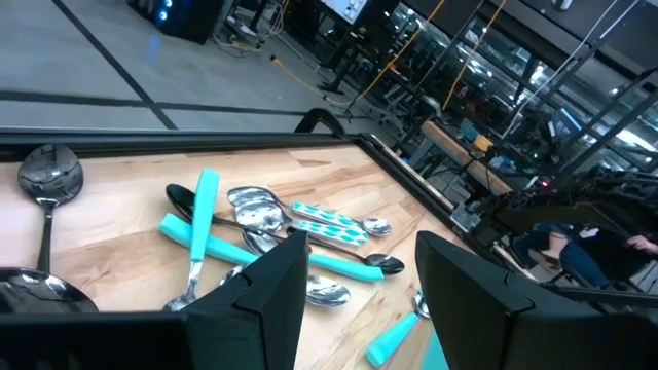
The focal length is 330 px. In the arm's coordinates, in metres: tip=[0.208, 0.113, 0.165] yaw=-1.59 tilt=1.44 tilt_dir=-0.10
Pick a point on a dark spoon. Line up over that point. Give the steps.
Dark spoon: pixel (179, 194)
Spot straight below the gripper: below the image
Error right in the image ≈ -0.080 m
Error up in the image ≈ 0.180 m
Image right, in the arm's axes = (cos(yaw), sin(yaw)) = (cos(-1.59), sin(-1.59)) = (-0.019, -1.000)
Image up, in the arm's axes = (-sin(yaw), cos(yaw)) = (1.000, -0.019)
Move = error right · image right + error up · image up = -0.080 · (-0.019, -1.000) + 0.180 · (1.000, -0.019) = (0.182, 0.077) m
Target = tip + move = (0.208, 0.113) + (0.182, 0.077) = (0.390, 0.190) m
Length of the move = √(0.182² + 0.077²) = 0.198 m
Lined up before moving (within 0.02 m)? 0.198 ≥ 0.02, so no
